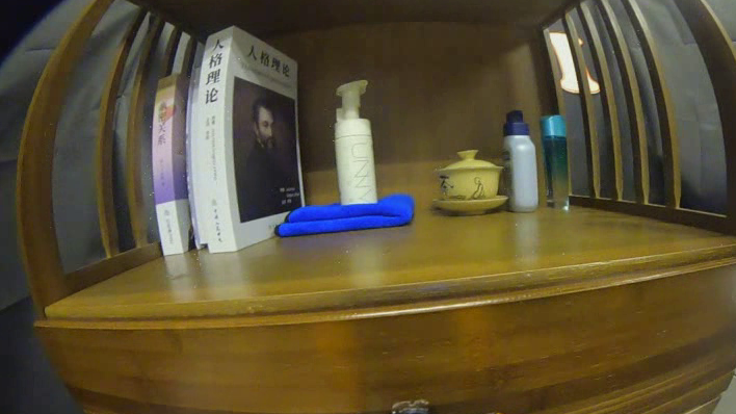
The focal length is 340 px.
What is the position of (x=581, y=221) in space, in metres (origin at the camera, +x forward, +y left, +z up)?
(0.273, -0.196, -0.006)

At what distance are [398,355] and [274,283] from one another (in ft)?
0.245

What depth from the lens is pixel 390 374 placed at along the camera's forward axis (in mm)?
127

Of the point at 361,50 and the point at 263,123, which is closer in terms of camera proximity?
the point at 263,123

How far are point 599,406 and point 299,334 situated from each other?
164mm

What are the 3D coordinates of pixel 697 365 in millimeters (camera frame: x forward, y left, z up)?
(117, -212, -104)

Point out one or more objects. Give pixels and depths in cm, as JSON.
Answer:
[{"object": "countertop", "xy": [395, 268], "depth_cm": 16.6}, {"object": "drawer", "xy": [395, 378], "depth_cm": 12.6}, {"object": "white pump bottle", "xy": [355, 149], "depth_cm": 38.8}, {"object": "folded blue cloth", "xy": [348, 215], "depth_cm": 34.9}, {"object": "small lidded cup", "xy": [468, 180], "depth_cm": 36.3}]

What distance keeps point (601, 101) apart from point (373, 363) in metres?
0.423

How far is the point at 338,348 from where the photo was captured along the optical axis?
12.8 cm

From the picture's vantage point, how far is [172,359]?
0.440 ft

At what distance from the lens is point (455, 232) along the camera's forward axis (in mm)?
263

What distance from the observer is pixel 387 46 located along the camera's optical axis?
48.5cm

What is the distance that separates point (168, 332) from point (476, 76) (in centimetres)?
53.0

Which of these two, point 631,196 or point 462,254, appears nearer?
point 462,254

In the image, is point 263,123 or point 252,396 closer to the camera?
point 252,396

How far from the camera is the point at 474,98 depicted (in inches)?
19.15

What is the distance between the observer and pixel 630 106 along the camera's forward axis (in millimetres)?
279

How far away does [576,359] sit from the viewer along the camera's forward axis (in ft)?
0.402
